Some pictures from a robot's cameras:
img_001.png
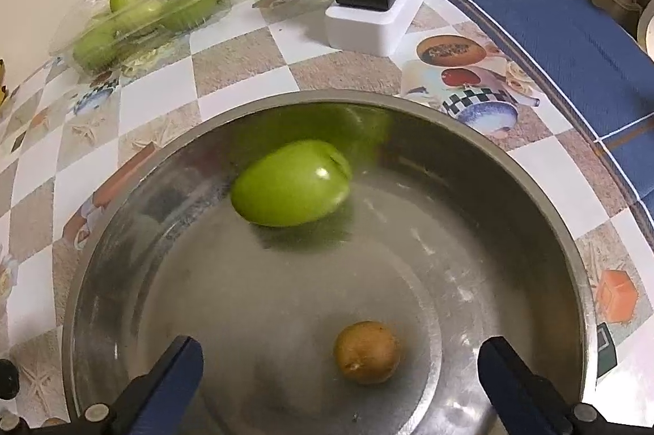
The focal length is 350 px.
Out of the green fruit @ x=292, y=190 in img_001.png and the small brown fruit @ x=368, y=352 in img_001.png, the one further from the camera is the green fruit.
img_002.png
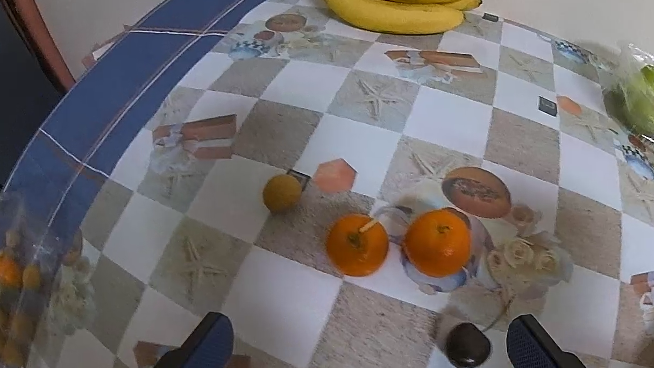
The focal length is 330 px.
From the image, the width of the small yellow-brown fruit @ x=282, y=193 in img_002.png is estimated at 0.027 m.
